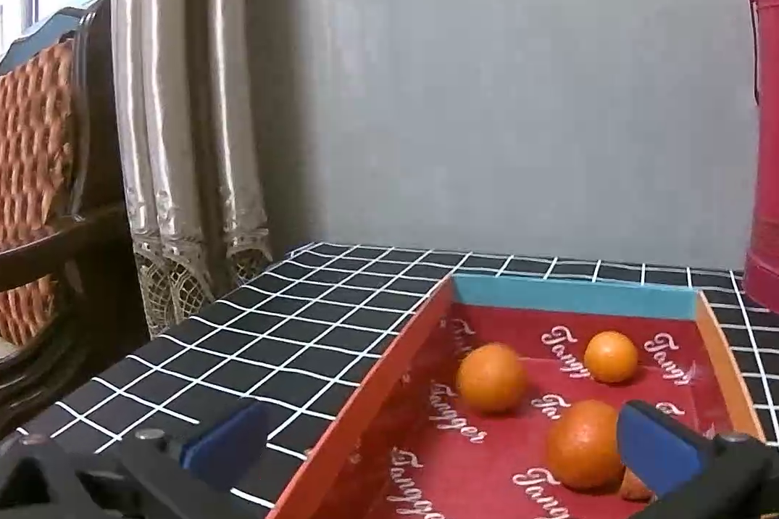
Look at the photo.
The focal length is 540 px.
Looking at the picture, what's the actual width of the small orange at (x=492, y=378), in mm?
About 38 millimetres
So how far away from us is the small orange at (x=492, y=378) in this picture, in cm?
About 28.9 centimetres
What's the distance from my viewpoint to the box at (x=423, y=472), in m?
About 0.254 metres
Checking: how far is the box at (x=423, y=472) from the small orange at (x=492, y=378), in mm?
About 65 millimetres
